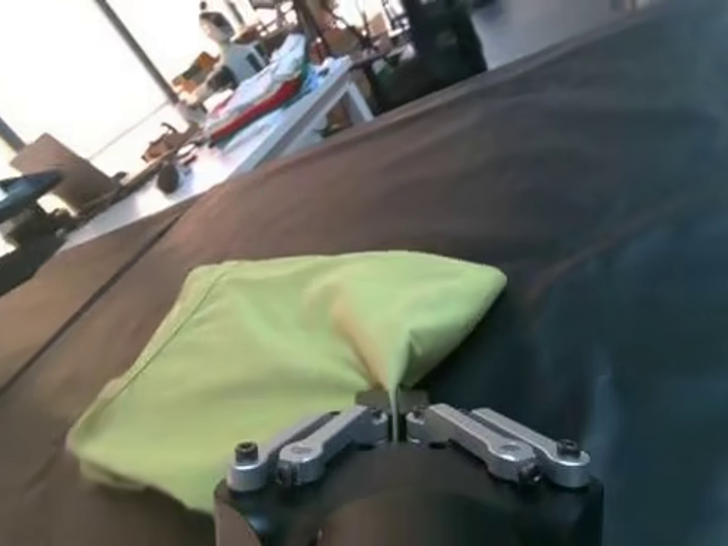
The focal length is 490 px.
Tell me the distance between the camera and the T-shirt at 292,334. [centimeters] Roughly is fine. Number only.
Answer: 29
Tell me the distance between the camera and pixel 282,129. [centimeters] Roughly is fine. Number only.
Answer: 101
Tell me the distance between the camera and pixel 687,497. [centimeters] Roughly is fine. Number only.
Answer: 15
